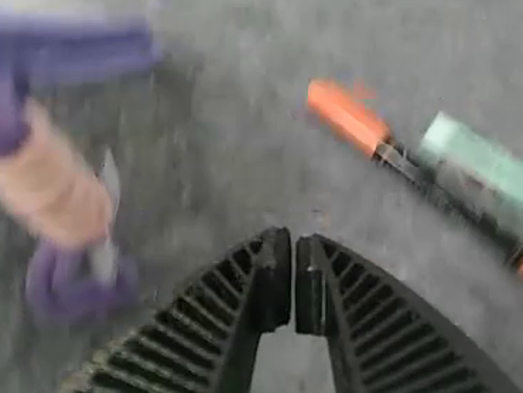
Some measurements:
- est. length of the orange cap at x=332, y=101: 4 cm
- depth to the orange cap at x=332, y=101: 28 cm
